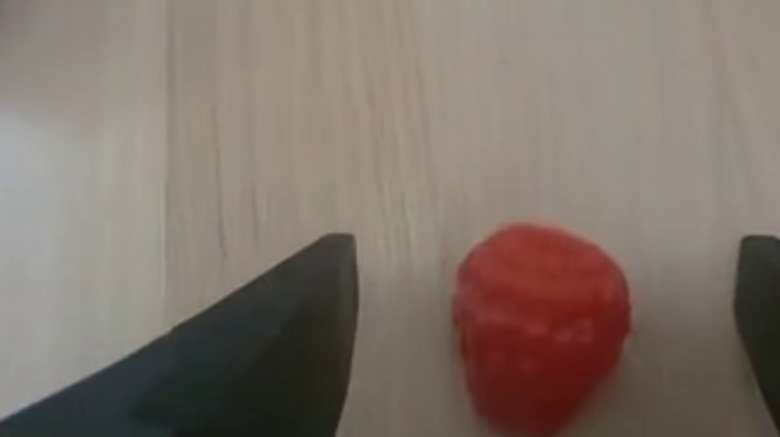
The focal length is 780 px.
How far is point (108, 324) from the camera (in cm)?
11.8
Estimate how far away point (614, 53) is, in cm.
12.5
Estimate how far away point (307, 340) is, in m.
0.079
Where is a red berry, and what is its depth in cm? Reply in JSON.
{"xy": [541, 298], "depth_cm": 9.6}
